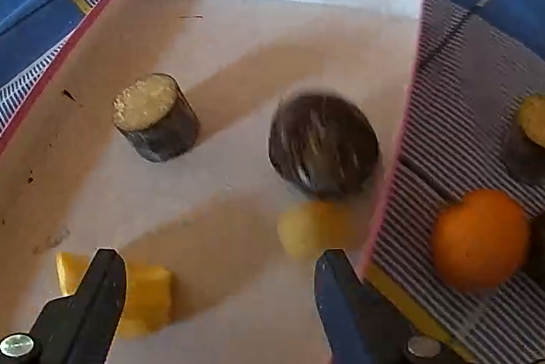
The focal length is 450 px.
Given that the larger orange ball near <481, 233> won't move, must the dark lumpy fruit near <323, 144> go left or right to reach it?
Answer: right
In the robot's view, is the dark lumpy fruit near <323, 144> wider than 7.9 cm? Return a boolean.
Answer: false
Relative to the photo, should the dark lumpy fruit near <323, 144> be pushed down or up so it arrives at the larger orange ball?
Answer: down
